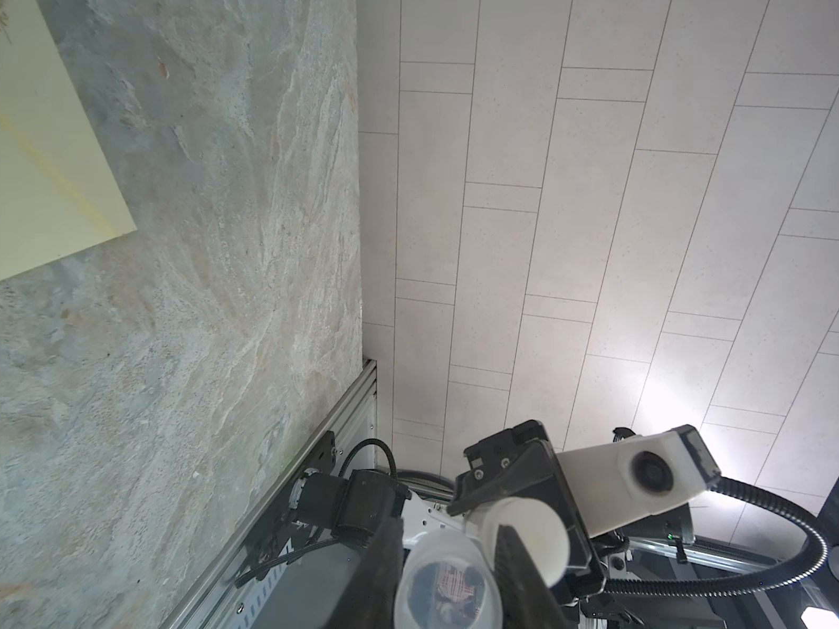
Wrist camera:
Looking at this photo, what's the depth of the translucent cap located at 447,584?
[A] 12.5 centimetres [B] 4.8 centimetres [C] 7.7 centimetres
C
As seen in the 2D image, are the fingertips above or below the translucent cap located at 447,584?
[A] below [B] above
B
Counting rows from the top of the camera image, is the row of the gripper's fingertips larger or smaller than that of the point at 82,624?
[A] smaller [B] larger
A
